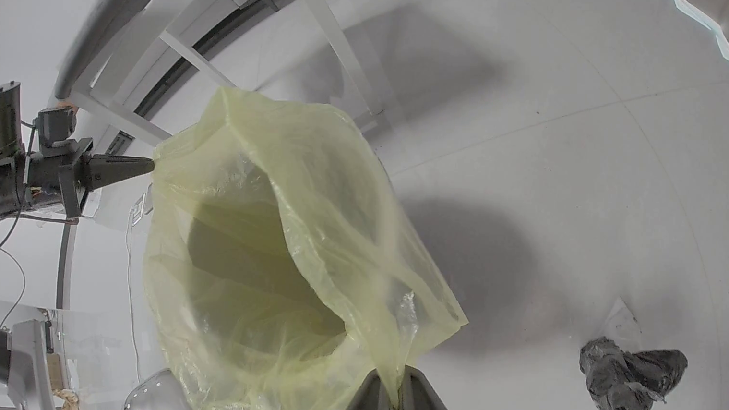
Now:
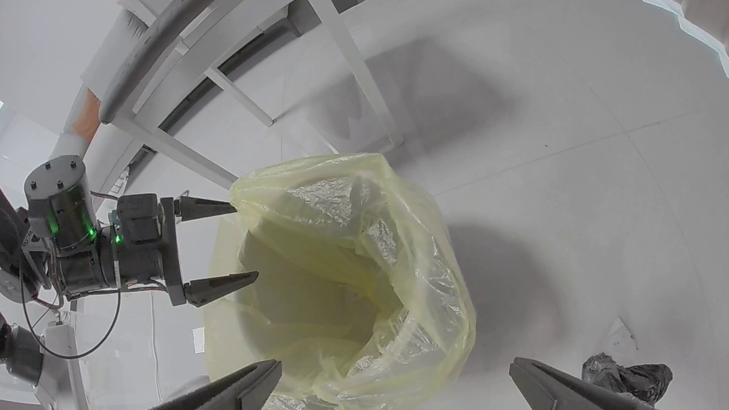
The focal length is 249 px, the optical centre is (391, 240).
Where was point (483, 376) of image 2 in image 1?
[471, 362]
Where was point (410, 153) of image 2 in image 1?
[389, 122]
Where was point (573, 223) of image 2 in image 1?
[568, 195]
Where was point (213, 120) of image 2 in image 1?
[188, 101]
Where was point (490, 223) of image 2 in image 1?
[477, 195]
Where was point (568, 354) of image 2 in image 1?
[564, 338]
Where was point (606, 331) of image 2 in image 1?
[606, 313]
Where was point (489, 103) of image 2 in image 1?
[475, 70]
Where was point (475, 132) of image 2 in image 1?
[460, 99]
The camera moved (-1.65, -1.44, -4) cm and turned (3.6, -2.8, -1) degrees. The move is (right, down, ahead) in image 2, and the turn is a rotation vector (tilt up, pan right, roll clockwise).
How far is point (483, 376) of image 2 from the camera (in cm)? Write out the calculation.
In image 1: (471, 362)
Lens distortion: too large to triangulate
Depth ≈ 35.3 cm
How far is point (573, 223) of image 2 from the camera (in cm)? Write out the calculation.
In image 1: (568, 195)
Lens distortion: too large to triangulate
Depth ≈ 36.1 cm
